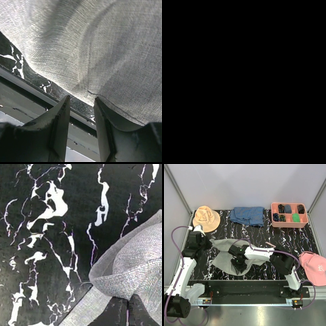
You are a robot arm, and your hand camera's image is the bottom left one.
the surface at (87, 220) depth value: 32 cm
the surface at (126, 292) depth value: 13 cm
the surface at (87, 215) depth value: 32 cm
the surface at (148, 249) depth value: 18 cm
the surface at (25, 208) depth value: 31 cm
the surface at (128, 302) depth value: 13 cm
